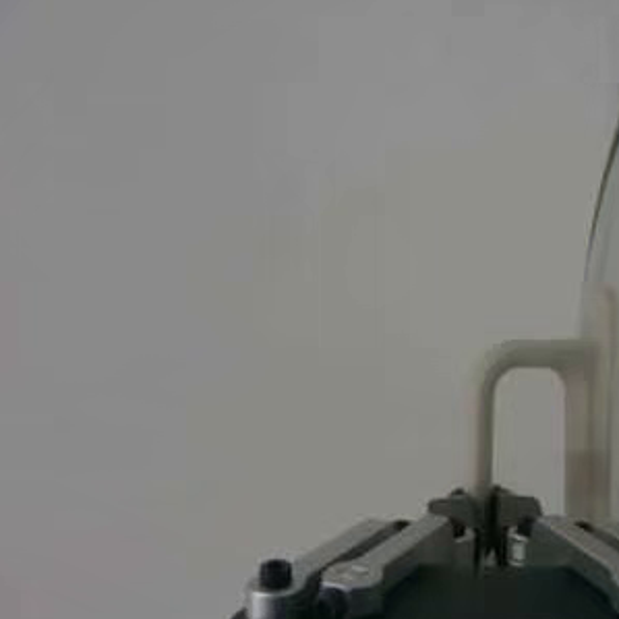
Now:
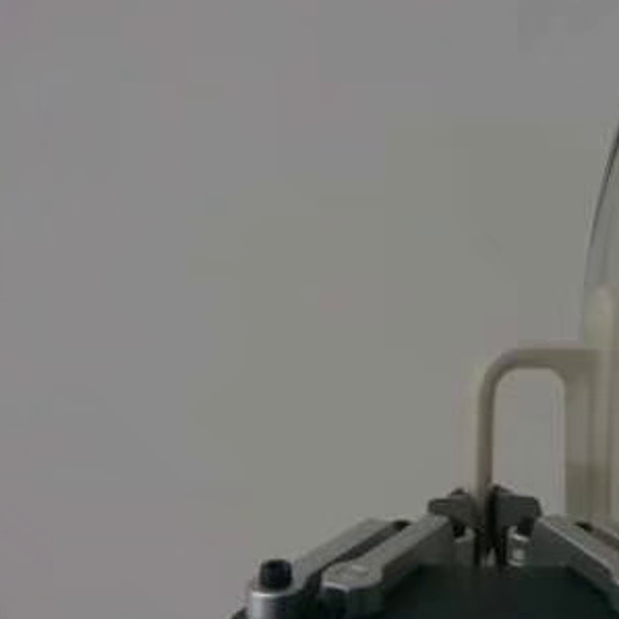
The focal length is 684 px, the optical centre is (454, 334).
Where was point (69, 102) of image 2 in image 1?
out of view
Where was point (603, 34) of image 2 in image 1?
out of view
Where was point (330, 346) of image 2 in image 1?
[16, 220]
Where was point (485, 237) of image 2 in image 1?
[170, 63]
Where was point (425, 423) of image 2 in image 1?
[138, 289]
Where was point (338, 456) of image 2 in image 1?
[46, 345]
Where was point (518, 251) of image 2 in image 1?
[210, 73]
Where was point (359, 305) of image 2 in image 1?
[41, 167]
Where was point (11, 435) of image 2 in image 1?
out of view
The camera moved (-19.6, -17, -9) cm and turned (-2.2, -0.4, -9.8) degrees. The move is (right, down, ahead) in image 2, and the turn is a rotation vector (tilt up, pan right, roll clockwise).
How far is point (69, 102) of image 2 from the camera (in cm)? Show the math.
Match in image 1: out of view, so can't triangulate
Estimated depth ≈ 57.8 cm
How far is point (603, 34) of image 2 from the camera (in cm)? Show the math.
Match in image 1: out of view, so can't triangulate
Estimated depth ≈ 57.5 cm
